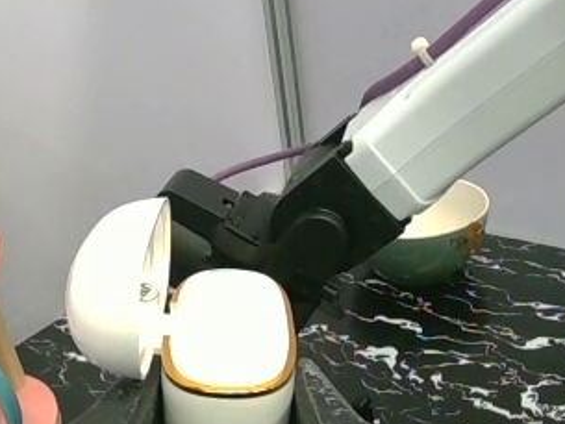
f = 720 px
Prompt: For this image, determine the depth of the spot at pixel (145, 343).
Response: Roughly 12.2 cm.

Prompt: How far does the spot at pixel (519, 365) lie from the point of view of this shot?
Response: Roughly 63.9 cm.

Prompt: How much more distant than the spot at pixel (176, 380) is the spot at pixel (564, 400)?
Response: Roughly 47.9 cm.

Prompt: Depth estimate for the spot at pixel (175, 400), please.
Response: Roughly 11.3 cm.

